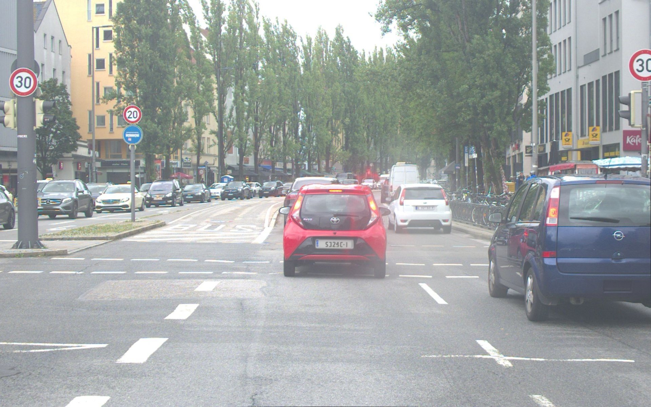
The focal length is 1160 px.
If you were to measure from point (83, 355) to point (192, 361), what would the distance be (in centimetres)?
106

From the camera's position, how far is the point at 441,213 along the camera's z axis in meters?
33.1

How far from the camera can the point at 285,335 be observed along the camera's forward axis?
11293mm

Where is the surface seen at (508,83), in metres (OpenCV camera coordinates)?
(9.91, -6.16, 62.23)

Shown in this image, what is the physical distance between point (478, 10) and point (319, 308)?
5270 centimetres

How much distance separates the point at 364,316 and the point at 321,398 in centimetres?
488

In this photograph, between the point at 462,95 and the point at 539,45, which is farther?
the point at 462,95

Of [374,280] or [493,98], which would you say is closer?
[374,280]

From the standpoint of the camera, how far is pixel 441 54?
218 feet

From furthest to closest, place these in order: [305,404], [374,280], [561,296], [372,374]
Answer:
[374,280] → [561,296] → [372,374] → [305,404]

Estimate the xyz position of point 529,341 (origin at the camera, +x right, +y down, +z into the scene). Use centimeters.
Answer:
(197, 134, 1108)

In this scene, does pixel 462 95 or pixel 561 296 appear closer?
pixel 561 296

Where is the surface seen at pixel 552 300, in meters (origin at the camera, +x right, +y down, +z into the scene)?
(2.38, 1.04, 12.07)

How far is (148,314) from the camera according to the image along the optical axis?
42.0 feet

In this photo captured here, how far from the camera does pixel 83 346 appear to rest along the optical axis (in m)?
10.6

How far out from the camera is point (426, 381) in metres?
8.90

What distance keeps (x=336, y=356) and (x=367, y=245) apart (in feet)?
24.6

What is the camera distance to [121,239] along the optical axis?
1074 inches

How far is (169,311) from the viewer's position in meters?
13.4

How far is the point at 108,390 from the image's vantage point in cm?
838

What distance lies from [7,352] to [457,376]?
3976 mm

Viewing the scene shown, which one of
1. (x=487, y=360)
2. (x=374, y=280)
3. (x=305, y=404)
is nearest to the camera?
(x=305, y=404)

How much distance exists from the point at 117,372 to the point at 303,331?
299 centimetres
